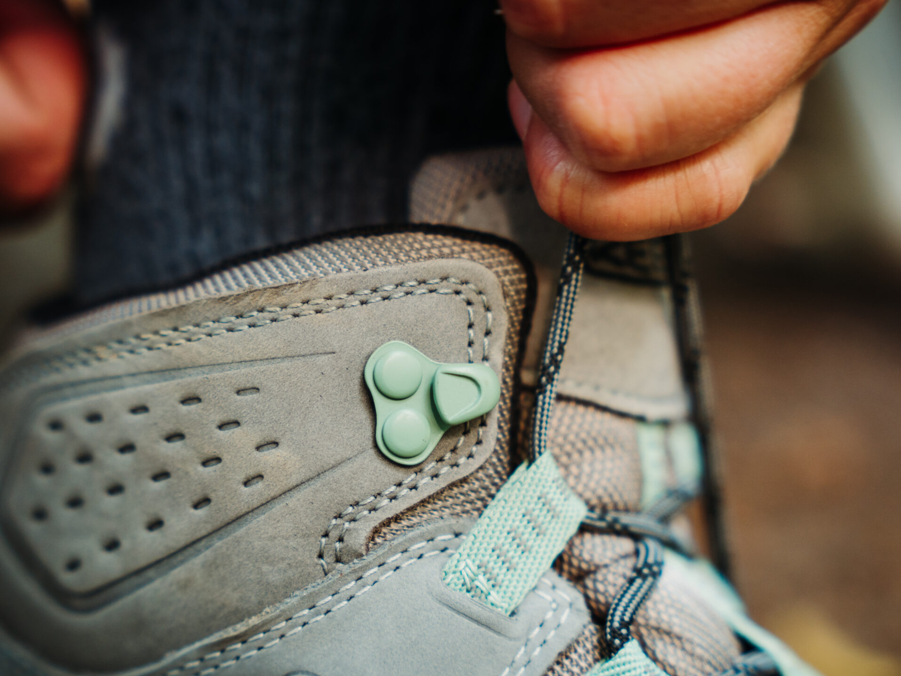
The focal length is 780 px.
**Confirm or deny: the green plastic lace clip is wider than 0.009 m.
A. No
B. Yes**
B. Yes

**Guess how far the green plastic lace clip is from the lens.
A. 0.208 m
B. 0.340 m
C. 0.128 m
D. 0.078 m**
C. 0.128 m

**How far is the gray rubber overlay panel near x=155, y=471 from me, looking through this camera?
A. 0.065 m
B. 0.131 m**
B. 0.131 m

